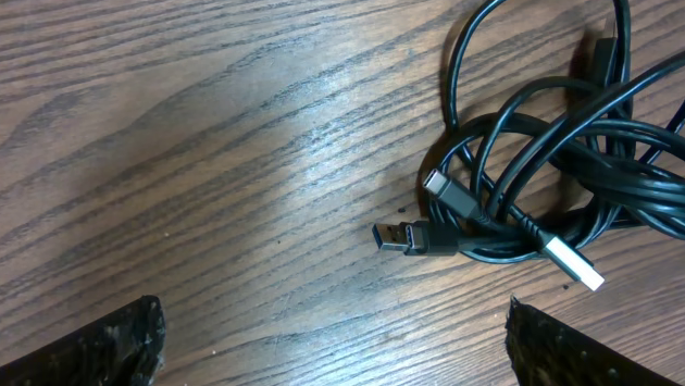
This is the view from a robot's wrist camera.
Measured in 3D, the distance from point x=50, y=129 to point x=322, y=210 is 11.3 cm.
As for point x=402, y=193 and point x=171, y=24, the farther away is point x=402, y=193.
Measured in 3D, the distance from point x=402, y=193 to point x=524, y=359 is 9.4 cm.
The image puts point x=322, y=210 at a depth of 16.3 cm.
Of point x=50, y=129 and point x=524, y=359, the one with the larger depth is point x=50, y=129.
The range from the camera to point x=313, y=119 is 15.7 cm.
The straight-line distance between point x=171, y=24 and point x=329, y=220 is 10.5 cm.
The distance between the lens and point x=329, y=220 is 16.5 cm.
